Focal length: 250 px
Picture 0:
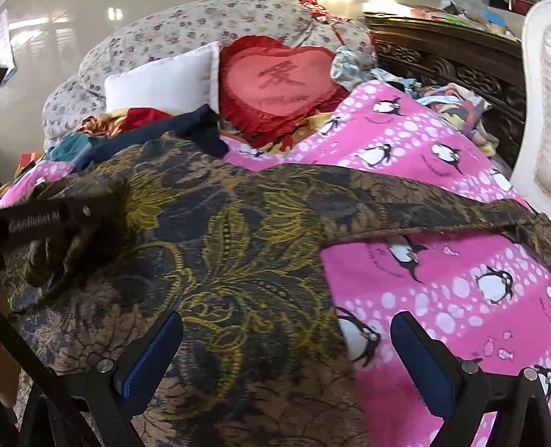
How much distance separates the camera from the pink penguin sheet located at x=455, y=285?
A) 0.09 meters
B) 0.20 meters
B) 0.20 meters
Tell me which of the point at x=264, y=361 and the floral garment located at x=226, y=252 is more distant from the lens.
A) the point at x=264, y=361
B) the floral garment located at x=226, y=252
B) the floral garment located at x=226, y=252
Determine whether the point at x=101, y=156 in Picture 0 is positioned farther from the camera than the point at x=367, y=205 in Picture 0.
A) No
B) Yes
B) Yes
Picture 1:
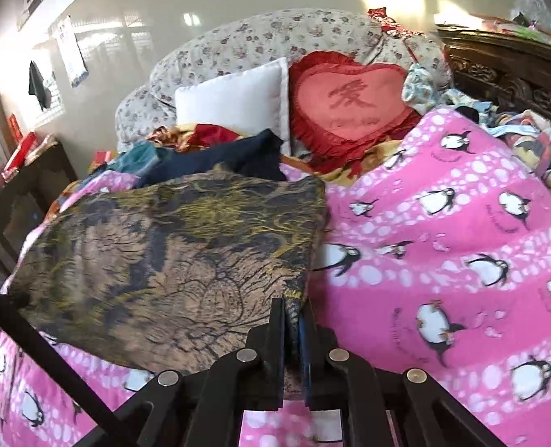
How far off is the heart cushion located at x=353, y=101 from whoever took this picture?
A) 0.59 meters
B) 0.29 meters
A) 0.59 meters
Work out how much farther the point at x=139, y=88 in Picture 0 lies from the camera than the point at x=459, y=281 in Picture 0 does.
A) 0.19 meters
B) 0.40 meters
B) 0.40 meters
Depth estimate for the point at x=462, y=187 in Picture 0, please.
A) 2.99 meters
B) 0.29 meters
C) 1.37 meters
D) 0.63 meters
B) 0.29 meters
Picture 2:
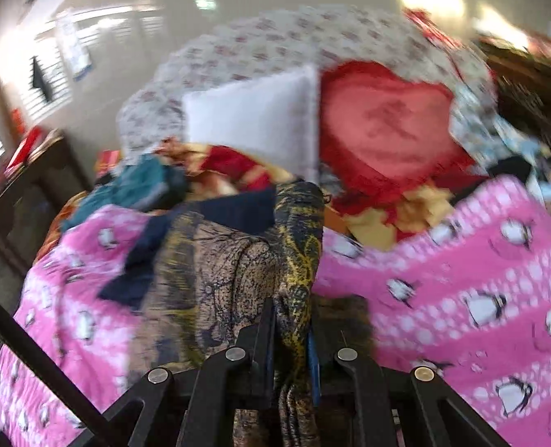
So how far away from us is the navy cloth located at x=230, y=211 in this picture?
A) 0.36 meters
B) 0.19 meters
A) 0.36 meters
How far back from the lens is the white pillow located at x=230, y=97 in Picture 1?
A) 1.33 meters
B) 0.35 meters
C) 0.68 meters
C) 0.68 meters
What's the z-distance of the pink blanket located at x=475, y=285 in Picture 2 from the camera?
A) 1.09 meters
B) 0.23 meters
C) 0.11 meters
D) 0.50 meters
B) 0.23 meters
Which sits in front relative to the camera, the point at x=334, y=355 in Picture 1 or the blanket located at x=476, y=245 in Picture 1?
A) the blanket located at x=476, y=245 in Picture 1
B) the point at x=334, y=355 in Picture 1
B) the point at x=334, y=355 in Picture 1
